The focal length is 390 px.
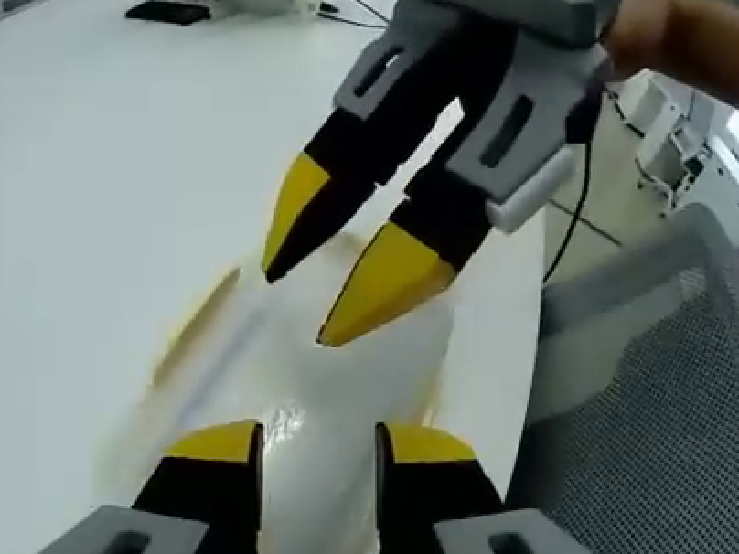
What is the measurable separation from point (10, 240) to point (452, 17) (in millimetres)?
331

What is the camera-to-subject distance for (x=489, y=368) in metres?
0.268

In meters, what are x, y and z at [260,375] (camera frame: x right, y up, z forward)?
(-0.063, -0.060, 0.219)

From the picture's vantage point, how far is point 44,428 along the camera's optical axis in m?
0.151

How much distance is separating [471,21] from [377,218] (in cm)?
22.0

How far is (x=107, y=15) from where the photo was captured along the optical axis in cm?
48.8

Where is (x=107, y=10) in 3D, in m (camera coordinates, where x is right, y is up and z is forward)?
(-0.518, 0.537, 0.506)

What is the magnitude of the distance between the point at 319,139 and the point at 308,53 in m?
0.469

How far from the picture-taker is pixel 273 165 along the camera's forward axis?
1.086 ft

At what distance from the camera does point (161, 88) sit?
1.198 feet

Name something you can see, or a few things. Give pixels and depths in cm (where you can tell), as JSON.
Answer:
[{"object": "blurred clear container", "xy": [328, 395]}, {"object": "white worktop", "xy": [0, 213], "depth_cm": 21.2}, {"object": "forearm", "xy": [705, 37]}]

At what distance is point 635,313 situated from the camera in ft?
0.818

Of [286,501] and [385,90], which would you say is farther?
[286,501]

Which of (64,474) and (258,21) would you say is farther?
(258,21)

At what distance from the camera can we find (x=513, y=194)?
10.1 centimetres

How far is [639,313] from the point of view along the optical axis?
246 mm

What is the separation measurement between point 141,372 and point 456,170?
0.201m

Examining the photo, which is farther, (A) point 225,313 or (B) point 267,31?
(B) point 267,31
